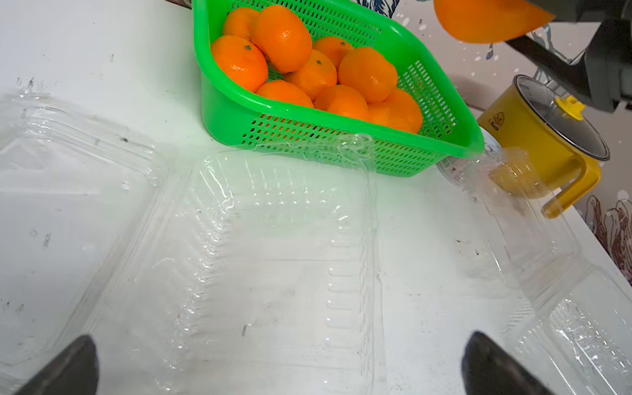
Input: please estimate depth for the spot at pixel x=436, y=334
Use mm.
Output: 405 mm
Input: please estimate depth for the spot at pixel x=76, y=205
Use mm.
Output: 277 mm
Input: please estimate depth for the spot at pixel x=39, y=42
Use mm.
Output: 334 mm
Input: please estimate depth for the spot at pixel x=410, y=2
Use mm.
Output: 624 mm
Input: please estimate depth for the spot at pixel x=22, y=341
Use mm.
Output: 223 mm
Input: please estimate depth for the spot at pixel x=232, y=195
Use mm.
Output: 361 mm
